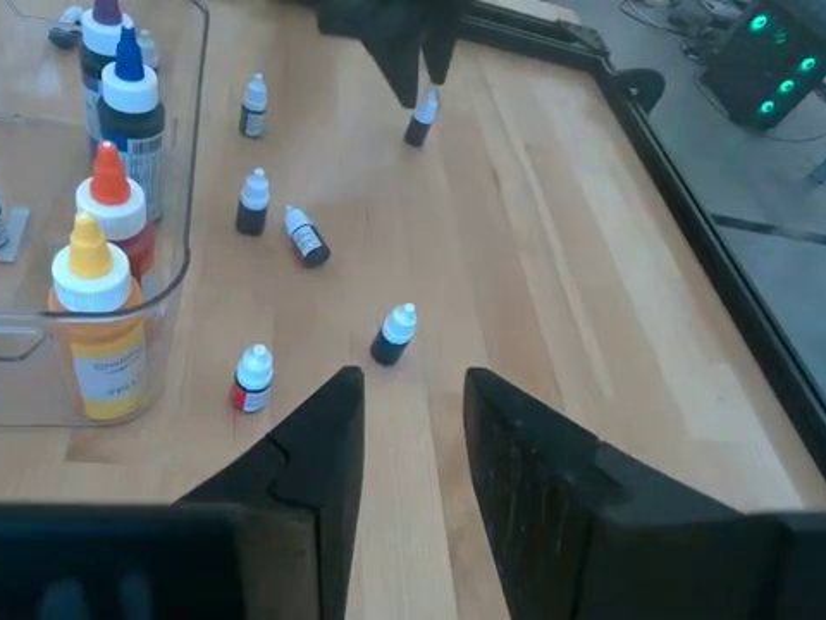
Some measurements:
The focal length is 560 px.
Q1. Relative to the small bottle seen at [255, 362], is a leftward gripper move in the camera view a move away from or toward it?
A) away from
B) toward
A1. B) toward

Q2. Does dragging the small bottle seen at [255, 362] leftward take it away from the middle of the image?
A) yes
B) no
A2. A) yes

